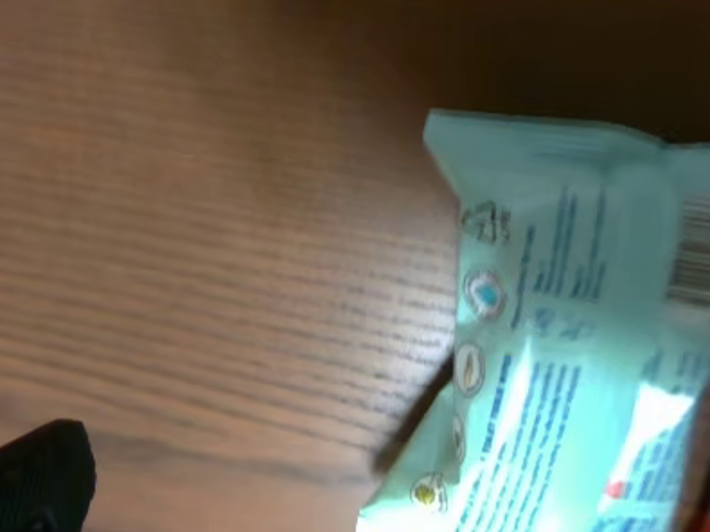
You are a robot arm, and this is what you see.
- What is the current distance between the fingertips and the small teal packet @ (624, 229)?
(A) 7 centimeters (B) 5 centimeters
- A
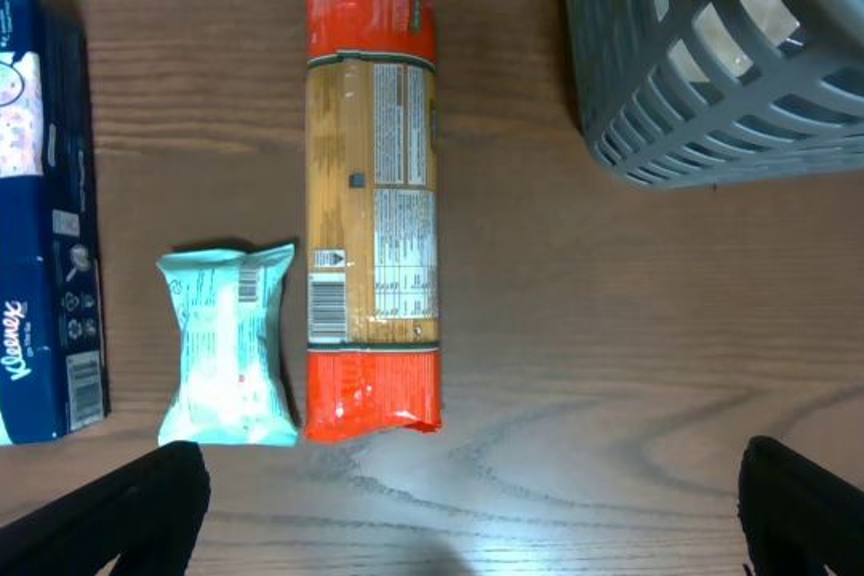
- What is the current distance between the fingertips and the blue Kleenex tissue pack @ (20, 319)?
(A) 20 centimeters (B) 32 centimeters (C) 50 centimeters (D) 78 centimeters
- B
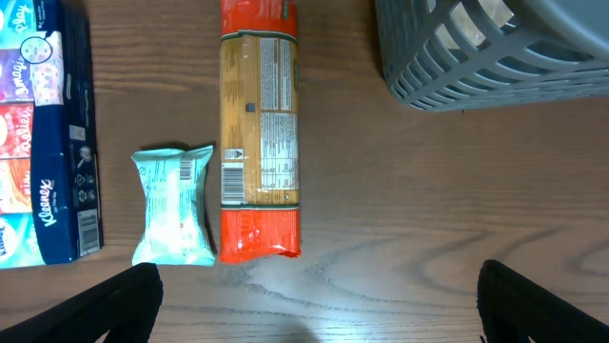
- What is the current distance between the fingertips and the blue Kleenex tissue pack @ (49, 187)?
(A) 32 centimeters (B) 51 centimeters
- A
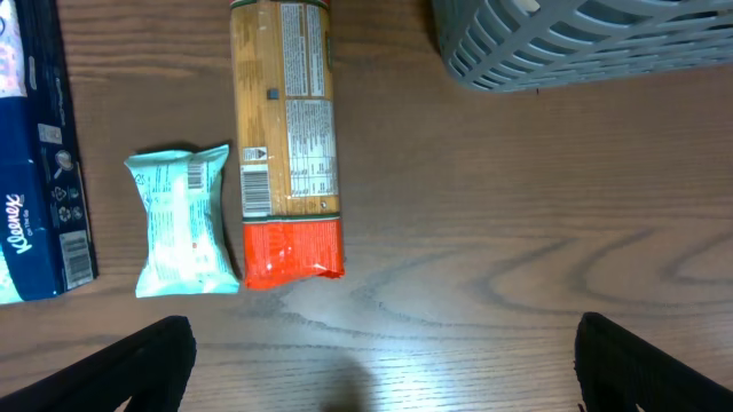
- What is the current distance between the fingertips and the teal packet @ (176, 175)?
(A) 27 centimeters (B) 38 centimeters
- A
